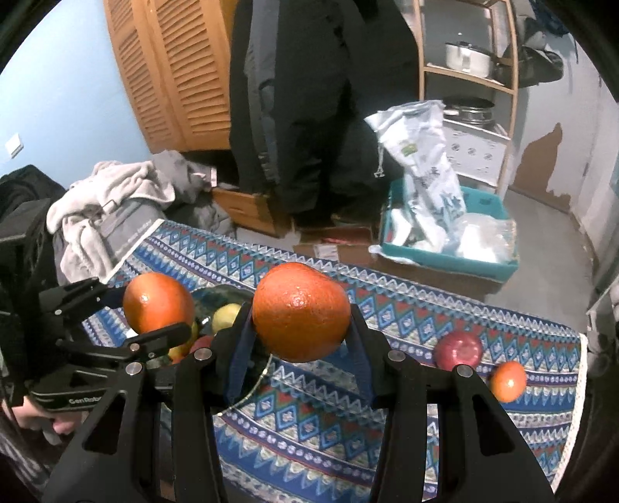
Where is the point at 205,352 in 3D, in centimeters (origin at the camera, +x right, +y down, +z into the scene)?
(-3.2, 3.5, 7.3)

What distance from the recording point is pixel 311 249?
78.7 centimetres

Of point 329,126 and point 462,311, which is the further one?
point 329,126

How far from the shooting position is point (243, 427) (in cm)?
25.5

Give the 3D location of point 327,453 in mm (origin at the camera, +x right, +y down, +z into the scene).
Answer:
(38, 268, 229)

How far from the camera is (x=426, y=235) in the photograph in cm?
49.1

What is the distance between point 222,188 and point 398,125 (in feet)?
2.706

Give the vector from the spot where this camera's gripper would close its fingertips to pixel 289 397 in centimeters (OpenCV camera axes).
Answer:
(-1.5, 16.5, 15.2)

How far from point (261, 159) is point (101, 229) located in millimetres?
507

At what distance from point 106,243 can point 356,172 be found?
727 mm

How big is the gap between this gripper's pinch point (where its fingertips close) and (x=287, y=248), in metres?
0.875

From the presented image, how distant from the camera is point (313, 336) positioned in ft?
0.296

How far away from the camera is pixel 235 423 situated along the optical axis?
0.263 m

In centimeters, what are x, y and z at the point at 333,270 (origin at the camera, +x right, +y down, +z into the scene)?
(5.9, 3.5, 41.6)

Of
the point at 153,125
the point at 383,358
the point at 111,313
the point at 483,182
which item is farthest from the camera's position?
the point at 153,125

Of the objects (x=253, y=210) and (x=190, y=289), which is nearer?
(x=190, y=289)

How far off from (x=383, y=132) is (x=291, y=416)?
52.0 centimetres

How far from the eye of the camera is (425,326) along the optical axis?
0.329 metres

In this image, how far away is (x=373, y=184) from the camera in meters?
0.570

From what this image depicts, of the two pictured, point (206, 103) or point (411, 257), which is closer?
point (411, 257)

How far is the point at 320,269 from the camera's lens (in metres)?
0.433

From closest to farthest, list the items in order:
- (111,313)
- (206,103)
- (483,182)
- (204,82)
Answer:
(111,313)
(483,182)
(204,82)
(206,103)

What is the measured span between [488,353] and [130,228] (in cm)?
89.5

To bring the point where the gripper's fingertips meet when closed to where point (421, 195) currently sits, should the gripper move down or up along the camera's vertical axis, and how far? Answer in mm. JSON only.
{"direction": "up", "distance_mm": 161}

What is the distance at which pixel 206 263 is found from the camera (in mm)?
506

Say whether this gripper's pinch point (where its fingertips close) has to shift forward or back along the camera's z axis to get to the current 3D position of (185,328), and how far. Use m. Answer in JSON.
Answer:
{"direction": "forward", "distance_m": 0.022}

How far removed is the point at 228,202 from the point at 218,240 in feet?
1.751
